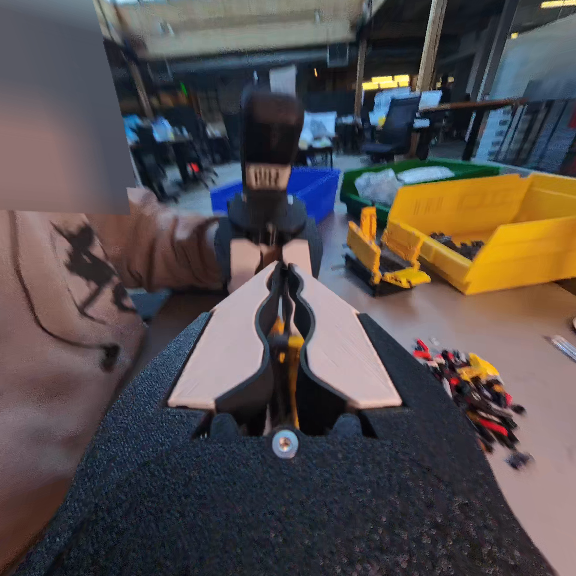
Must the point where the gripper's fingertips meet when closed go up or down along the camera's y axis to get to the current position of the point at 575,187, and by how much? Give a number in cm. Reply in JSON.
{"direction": "up", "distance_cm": 15.4}

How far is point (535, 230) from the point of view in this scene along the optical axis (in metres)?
0.279

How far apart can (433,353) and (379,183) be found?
381mm

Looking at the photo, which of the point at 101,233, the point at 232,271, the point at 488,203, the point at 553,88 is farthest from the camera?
the point at 553,88

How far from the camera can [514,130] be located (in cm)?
423.6

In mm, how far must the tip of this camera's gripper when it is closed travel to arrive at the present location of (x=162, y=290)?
329

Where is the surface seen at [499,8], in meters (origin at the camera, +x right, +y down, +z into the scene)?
(3.889, -5.148, 4.447)

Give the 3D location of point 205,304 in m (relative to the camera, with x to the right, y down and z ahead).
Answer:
(-0.125, 0.026, 0.365)

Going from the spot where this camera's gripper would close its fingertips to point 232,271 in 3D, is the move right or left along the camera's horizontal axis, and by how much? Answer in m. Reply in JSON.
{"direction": "left", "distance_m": 0.043}

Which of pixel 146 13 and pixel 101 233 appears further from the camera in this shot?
pixel 146 13

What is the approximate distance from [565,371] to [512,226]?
154mm

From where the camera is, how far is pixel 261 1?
478.0 centimetres

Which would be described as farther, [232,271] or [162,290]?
[162,290]

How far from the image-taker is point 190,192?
4.097 meters

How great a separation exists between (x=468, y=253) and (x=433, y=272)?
0.056 metres

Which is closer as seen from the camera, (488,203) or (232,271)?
(232,271)

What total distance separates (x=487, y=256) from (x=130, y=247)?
479 mm

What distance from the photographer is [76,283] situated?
0.243 metres

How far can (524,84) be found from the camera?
3.919 meters

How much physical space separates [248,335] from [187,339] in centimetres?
2.1

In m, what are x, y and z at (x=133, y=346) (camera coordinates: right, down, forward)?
(-0.175, 0.066, 0.274)

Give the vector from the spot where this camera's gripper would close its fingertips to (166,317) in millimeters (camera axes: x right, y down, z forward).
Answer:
(-172, 56, 190)

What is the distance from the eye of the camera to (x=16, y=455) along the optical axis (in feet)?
0.490

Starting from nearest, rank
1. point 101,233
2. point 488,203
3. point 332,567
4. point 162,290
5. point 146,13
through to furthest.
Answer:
point 332,567 → point 101,233 → point 162,290 → point 488,203 → point 146,13

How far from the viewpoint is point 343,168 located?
448.2 cm

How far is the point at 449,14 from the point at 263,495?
7.667m

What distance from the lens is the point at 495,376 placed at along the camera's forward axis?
227 millimetres
